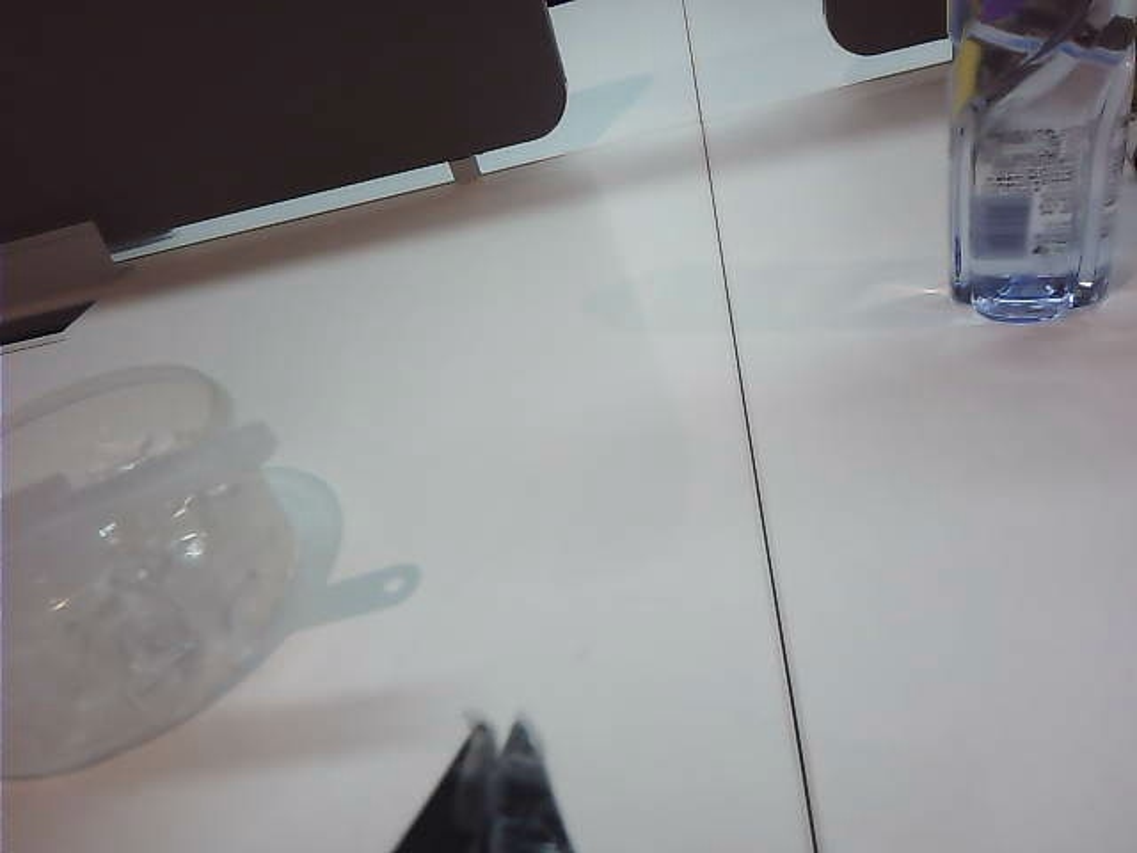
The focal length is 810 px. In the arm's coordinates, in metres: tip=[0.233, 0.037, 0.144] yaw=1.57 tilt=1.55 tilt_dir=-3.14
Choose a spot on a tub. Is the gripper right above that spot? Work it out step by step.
Tub: pixel (125, 569)
Spot straight below the gripper: below the picture
Offset right in the picture ≈ -0.177 m
Offset up in the picture ≈ 0.147 m
Picture right, in the arm's axes = (cos(yaw), sin(yaw)) = (cos(1.57), sin(1.57)) = (0.001, 1.000)
Picture up, in the arm's axes = (-sin(yaw), cos(yaw)) = (-1.000, 0.001)
Move = offset right * picture right + offset up * picture up = -0.177 * (0.001, 1.000) + 0.147 * (-1.000, 0.001) = (-0.147, -0.177) m
Target = tip + move = (0.233, 0.037) + (-0.147, -0.177) = (0.086, -0.140) m
Length of the move = sqrt((-0.147)^2 + (-0.177)^2) = 0.230 m
Lined up (within 0.02 m)? 0.230 >= 0.02, so no
